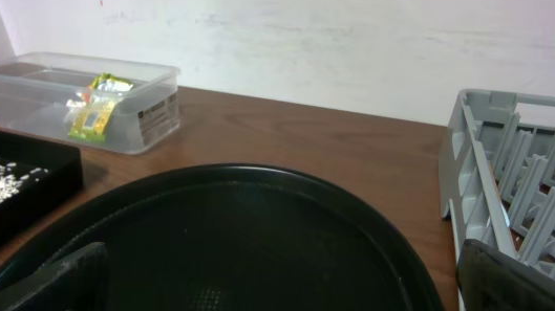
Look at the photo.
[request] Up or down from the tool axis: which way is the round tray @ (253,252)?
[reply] down
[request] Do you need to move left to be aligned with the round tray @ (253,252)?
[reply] yes
